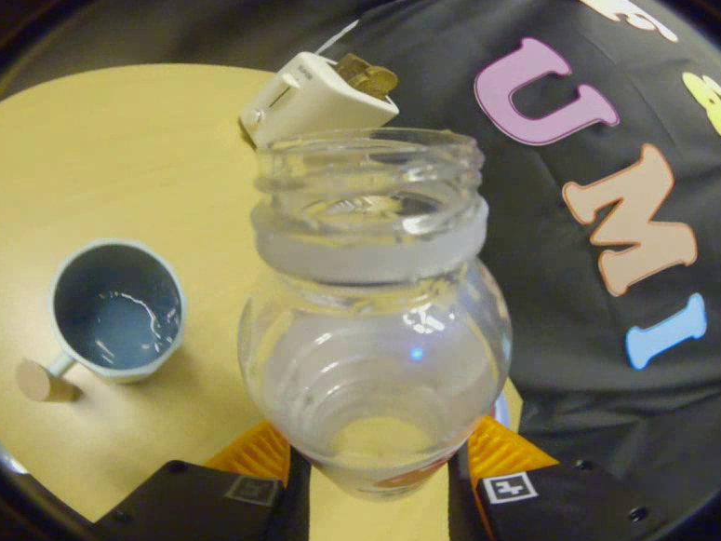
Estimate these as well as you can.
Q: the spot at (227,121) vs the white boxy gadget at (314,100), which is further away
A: spot at (227,121)
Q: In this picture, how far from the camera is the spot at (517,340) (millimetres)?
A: 745
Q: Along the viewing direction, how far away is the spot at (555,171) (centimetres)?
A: 57.7
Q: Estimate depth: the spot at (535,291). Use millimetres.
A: 690
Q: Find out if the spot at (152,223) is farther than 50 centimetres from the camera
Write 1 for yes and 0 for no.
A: 0
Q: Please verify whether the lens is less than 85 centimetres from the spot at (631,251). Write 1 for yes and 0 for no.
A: 1
